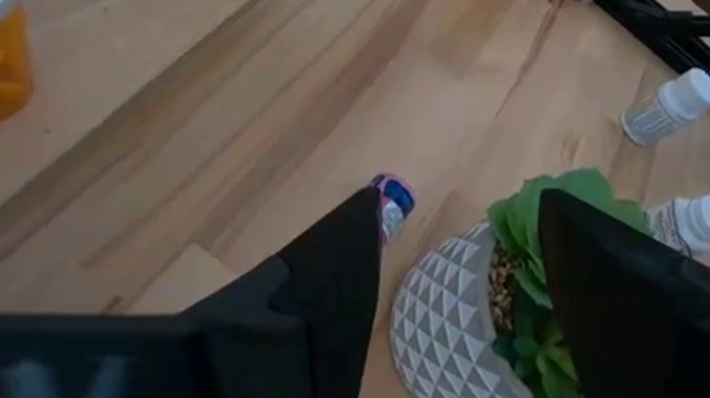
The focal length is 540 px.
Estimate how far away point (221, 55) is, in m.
0.416
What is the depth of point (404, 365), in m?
0.349
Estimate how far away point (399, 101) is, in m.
0.475
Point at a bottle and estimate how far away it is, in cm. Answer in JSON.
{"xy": [691, 224], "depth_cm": 46.5}
